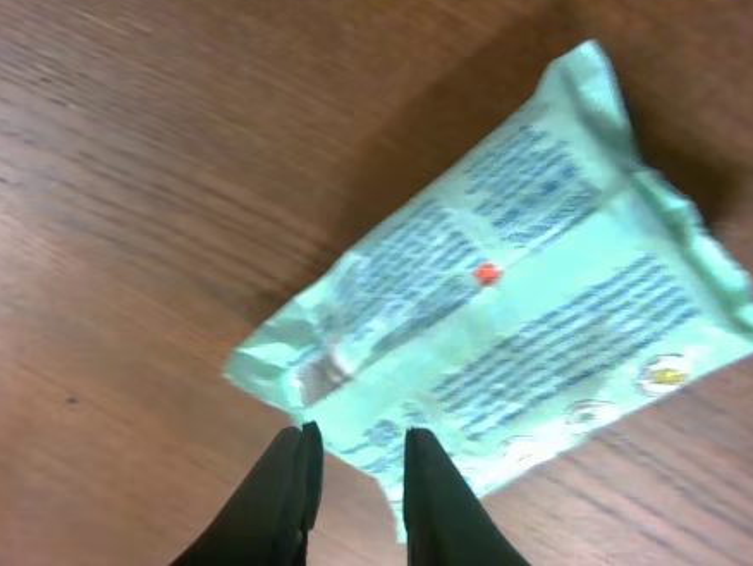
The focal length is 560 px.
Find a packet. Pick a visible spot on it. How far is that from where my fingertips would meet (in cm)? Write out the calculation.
Where the fingertips would meet: pixel (348, 459), depth ~ 9.5 cm
Packet: pixel (538, 298), depth ~ 13.0 cm
Ahead = object depth - fingertip depth = 13.0 - 9.5 = 3.5 cm
Right of the fingertips ~ 4.5 cm
Down from the fingertips ~ -2.5 cm
Total distance = sqrt(ahead**2 + right**2 + down**2) = sqrt(3.5**2 + 4.5**2 + (-2.5)**2) = 6.2 cm
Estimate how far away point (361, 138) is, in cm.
15.2
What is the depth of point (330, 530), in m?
0.202
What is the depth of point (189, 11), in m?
0.149
